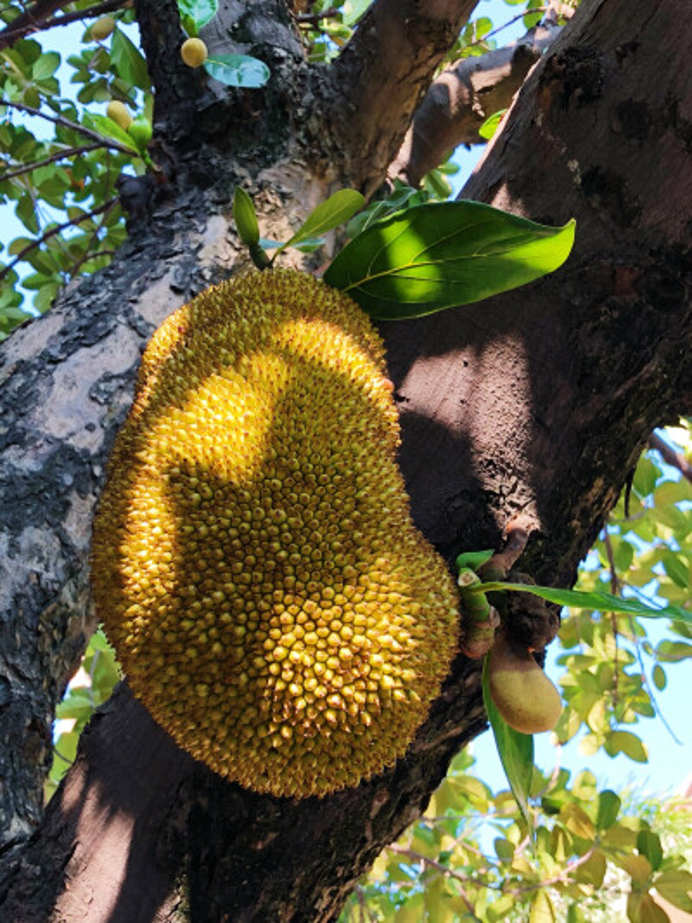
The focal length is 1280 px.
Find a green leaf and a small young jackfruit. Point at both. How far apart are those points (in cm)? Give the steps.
Green leaf: at (445, 258), depth ≈ 70.2 cm
Small young jackfruit: at (274, 541), depth ≈ 64.3 cm
Gap across the image ≈ 17.6 cm
Depth gap = 70.2 − 64.3 = 5.9 cm
Total distance = √(gap across the image² + depth gap²) = √(17.6² + 5.9²) = 18.6 cm
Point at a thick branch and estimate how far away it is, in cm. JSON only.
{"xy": [466, 103], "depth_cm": 117.2}
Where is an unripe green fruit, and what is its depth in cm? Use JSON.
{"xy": [521, 690], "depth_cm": 65.1}
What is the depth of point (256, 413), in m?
0.672
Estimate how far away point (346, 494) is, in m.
0.658
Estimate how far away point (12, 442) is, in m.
0.788
